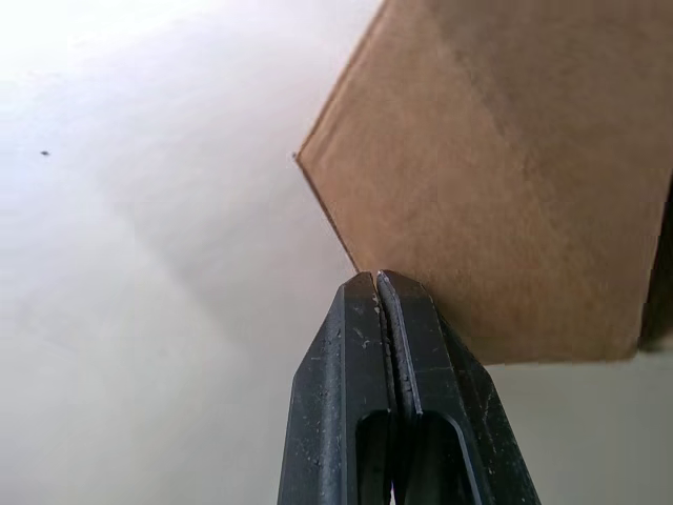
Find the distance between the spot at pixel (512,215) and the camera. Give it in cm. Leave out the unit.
7.0
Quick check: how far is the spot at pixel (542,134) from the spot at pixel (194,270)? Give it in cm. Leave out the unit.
8.9
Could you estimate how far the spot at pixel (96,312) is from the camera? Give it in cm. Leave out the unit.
10.2
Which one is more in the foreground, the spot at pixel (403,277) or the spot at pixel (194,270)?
spot at pixel (403,277)
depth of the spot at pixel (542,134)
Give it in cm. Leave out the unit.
6.3
